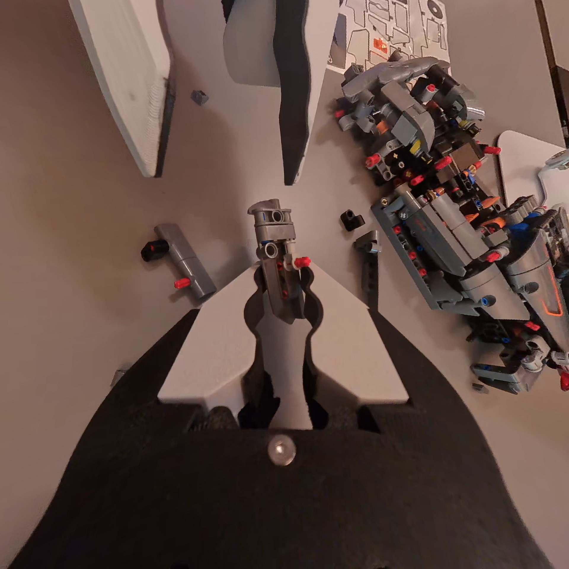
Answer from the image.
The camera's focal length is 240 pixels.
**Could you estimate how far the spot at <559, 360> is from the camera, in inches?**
6.6 in

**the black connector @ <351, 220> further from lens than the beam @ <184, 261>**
Yes

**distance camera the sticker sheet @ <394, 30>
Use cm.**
24.0 cm

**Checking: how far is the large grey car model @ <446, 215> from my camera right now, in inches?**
6.4 in

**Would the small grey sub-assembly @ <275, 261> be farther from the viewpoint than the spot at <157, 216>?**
No

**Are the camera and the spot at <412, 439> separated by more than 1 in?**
Yes

